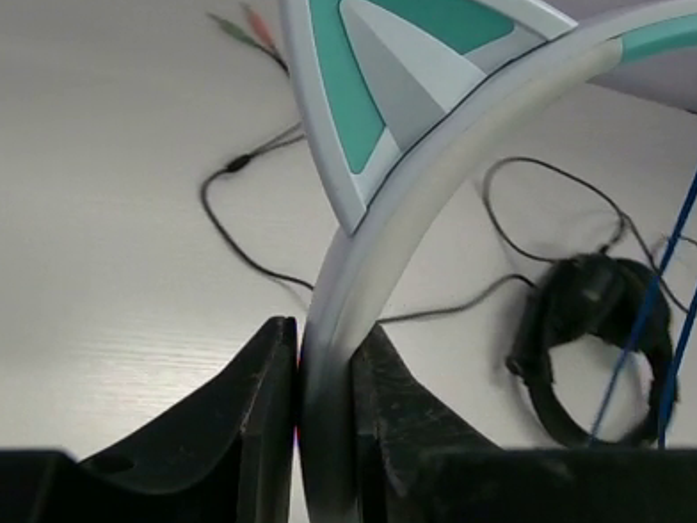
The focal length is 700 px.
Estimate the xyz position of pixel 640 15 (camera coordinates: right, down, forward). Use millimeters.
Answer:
(50, -42, 117)

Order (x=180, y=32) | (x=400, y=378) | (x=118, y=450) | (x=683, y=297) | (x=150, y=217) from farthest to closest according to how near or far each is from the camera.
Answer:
1. (x=683, y=297)
2. (x=180, y=32)
3. (x=150, y=217)
4. (x=400, y=378)
5. (x=118, y=450)

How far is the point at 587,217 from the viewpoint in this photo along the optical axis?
2.368ft

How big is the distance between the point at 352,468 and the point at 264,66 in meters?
0.53

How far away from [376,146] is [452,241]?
518 mm

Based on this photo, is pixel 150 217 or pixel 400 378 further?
pixel 150 217

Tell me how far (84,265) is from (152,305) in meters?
0.05

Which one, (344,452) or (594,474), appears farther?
(344,452)

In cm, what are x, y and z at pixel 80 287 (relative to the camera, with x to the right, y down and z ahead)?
(-18.0, 1.7, 46.8)

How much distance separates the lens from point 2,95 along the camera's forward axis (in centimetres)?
49.2

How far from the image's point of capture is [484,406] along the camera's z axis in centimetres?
57.7

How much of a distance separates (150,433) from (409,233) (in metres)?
0.06

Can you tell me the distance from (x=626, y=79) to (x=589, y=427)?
0.43 meters

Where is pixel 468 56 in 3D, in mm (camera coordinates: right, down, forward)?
(20, -35, 117)

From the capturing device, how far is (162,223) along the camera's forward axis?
0.51m

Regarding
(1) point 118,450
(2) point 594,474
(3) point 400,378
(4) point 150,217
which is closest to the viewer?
(2) point 594,474

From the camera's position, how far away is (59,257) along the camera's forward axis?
0.47m

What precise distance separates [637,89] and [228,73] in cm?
51.8

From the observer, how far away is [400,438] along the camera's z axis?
0.08 meters

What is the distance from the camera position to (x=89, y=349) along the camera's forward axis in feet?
1.50

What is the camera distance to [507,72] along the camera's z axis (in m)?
0.12

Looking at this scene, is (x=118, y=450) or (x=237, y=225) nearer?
(x=118, y=450)

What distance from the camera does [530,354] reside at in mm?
578
